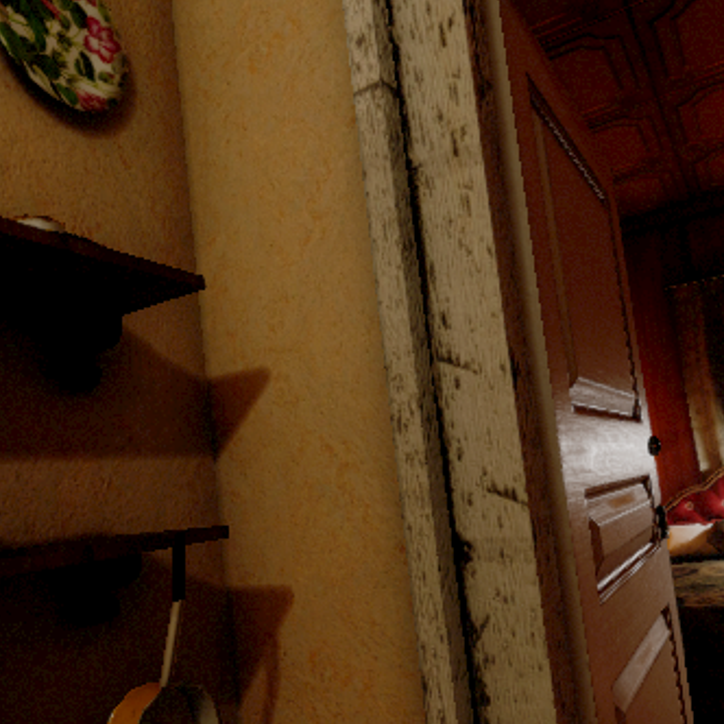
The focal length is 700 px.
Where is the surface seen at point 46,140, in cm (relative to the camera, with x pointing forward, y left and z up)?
(126, 56, 38)

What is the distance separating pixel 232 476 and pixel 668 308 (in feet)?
14.4

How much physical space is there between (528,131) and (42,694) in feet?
4.30

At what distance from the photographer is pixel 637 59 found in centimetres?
324

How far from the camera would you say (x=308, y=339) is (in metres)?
1.37

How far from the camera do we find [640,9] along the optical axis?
114 inches

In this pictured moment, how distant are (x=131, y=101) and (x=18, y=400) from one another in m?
0.70

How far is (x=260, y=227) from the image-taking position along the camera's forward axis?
1.46 metres

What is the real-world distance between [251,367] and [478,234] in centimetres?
53

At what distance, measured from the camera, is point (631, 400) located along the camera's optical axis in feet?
6.49

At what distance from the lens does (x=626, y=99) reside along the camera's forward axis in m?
3.57

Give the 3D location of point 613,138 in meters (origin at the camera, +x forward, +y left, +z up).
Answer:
(3.96, -1.37, 1.20)

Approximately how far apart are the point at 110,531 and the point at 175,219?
677mm

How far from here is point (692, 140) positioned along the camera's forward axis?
411 cm

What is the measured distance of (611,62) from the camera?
127 inches

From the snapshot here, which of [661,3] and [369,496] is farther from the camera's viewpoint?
[661,3]

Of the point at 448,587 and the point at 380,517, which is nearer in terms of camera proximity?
the point at 448,587

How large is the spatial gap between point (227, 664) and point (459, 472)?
2.12ft

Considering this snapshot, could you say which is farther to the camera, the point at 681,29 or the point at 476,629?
the point at 681,29

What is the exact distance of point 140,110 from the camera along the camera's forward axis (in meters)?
1.49

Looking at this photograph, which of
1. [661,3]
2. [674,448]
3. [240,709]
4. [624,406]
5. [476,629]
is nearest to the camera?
[476,629]

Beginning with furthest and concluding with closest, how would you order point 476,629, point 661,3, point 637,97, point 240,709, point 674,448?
point 674,448 → point 637,97 → point 661,3 → point 240,709 → point 476,629

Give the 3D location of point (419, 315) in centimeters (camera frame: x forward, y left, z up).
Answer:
(124, -10, 8)
